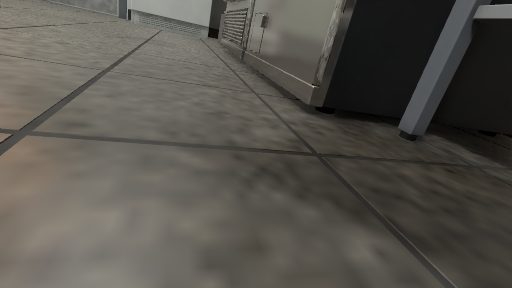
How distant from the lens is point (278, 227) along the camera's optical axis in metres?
0.186

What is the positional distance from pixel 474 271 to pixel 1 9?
5.314 feet

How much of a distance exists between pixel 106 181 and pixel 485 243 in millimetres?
324

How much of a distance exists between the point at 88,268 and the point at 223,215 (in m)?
0.084

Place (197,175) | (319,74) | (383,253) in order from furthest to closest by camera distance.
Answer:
(319,74) → (197,175) → (383,253)

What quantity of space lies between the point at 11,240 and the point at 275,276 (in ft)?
0.468

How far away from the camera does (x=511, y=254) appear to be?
0.714 ft

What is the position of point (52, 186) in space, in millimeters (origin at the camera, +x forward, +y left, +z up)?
(175, 141, -29)

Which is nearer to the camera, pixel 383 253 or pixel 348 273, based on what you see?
pixel 348 273

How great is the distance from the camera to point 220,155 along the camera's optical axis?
271mm

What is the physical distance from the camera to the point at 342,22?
0.452 meters

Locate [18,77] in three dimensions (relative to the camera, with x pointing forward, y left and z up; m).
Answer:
(0.357, 0.335, 0.094)

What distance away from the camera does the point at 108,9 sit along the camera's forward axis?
2.369 metres

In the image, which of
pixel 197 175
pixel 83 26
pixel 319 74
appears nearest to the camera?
pixel 197 175

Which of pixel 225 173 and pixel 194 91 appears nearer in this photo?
pixel 225 173

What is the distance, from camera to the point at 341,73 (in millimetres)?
495

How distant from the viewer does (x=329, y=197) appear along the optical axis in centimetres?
24.0

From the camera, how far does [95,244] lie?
141mm

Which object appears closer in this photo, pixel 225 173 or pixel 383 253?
pixel 383 253

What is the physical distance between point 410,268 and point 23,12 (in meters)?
1.613

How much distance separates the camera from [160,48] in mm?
983

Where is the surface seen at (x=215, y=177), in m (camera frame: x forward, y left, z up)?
(0.230, 0.037, -0.030)
